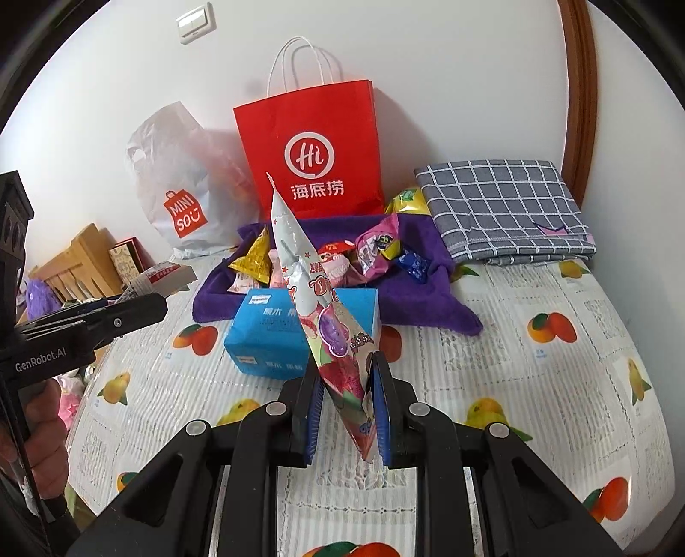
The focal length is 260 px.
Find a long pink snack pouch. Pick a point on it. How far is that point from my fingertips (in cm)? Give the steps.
Where the fingertips would meet: at (350, 364), depth: about 12.9 cm
Long pink snack pouch: at (326, 309), depth: about 9.6 cm
Ahead = object depth - fingertip depth = 9.6 - 12.9 = -3.3 cm
Right of the fingertips: about -0.9 cm
Down from the fingertips: about -3.0 cm
Straight-line distance = sqrt(ahead^2 + right^2 + down^2) = sqrt((-3.3)^2 + (-0.9)^2 + (-3.0)^2) = 4.5 cm
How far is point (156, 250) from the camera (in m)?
0.686
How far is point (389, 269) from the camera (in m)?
0.375
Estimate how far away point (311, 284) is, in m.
0.094
